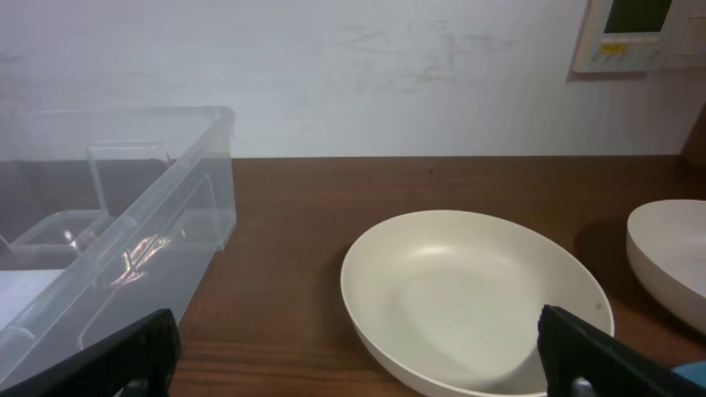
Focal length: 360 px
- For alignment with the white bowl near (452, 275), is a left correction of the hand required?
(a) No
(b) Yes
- (a)
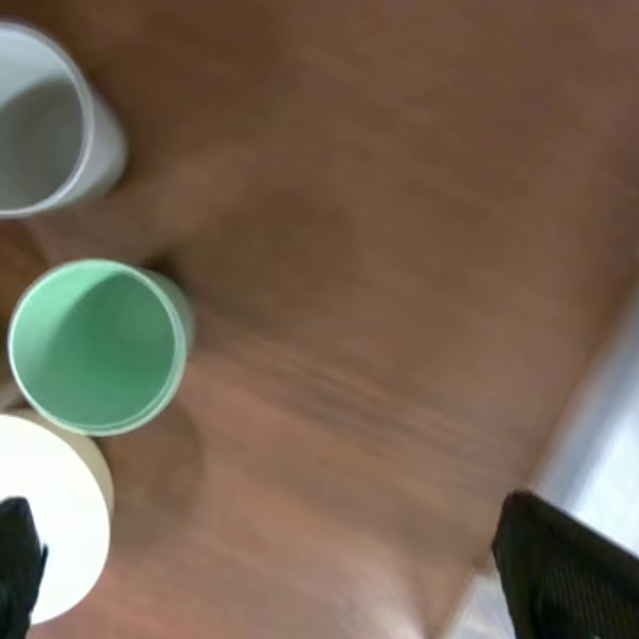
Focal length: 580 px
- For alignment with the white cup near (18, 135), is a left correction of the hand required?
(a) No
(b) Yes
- (b)
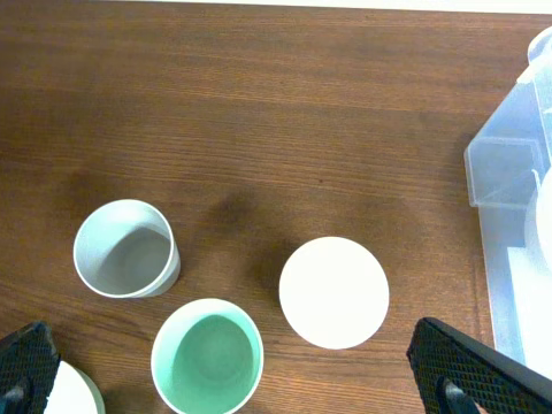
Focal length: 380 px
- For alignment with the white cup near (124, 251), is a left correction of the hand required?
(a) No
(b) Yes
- (b)
